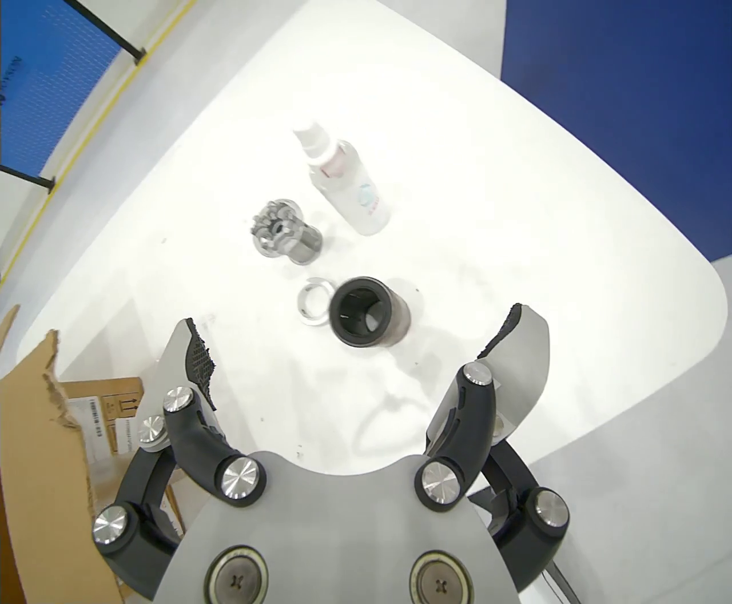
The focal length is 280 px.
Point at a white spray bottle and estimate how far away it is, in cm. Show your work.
Location: (346, 182)
Edges: (318, 190), (363, 165)
Size in the image = √((363 - 318)² + (190 - 165)²) = 51 px
True size ≈ 3.8 cm
Depth = focal length · true size / size in the image = 280 · 3.8 / 51 = 20.9 cm
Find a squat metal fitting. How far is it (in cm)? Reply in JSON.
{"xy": [285, 230], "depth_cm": 24.4}
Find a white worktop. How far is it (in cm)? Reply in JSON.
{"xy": [515, 201], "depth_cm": 22.8}
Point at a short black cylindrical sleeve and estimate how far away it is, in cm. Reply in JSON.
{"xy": [370, 315], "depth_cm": 25.8}
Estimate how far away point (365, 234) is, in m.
0.274
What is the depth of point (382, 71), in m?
0.306
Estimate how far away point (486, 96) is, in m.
0.254
